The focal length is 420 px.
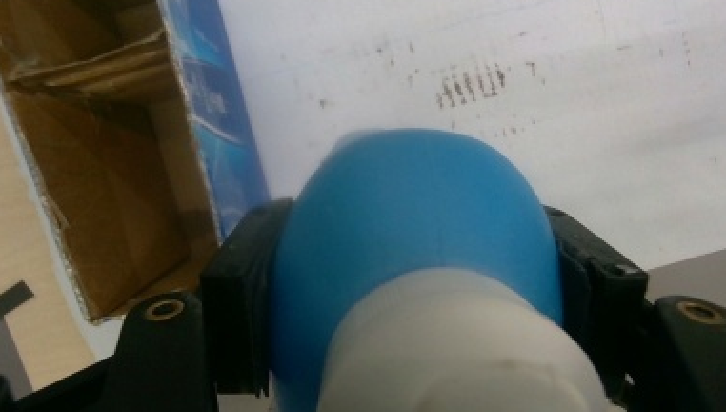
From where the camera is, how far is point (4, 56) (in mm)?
243

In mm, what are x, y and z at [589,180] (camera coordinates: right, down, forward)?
(239, -27, 433)

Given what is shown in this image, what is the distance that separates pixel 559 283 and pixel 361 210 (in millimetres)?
44

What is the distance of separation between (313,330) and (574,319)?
0.050m

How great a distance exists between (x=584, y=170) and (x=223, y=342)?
0.444 meters

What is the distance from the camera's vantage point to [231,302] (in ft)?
0.239

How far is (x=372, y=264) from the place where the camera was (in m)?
0.072

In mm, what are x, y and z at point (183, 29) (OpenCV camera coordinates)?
(-115, -113, 262)

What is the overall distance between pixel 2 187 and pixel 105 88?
22.4cm

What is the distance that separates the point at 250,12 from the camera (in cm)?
39.5

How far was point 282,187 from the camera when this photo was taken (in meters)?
0.416

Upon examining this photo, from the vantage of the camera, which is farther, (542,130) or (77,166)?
(542,130)

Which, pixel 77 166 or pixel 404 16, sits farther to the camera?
pixel 404 16

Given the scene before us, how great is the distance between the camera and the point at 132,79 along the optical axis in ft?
0.993

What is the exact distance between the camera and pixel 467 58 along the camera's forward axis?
0.411m

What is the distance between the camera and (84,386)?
0.065m

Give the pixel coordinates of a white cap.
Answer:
(463, 351)

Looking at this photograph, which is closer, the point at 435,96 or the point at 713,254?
the point at 435,96
